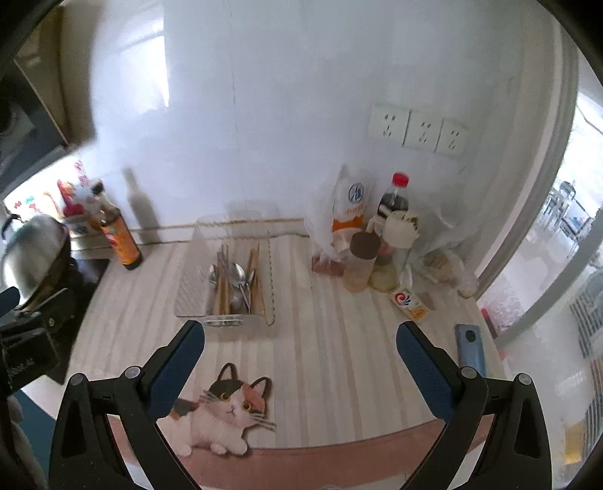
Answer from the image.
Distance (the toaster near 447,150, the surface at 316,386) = Not in frame.
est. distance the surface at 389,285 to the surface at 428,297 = 101 millimeters.
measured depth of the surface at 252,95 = 353 millimeters.
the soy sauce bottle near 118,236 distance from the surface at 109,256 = 188 millimeters.
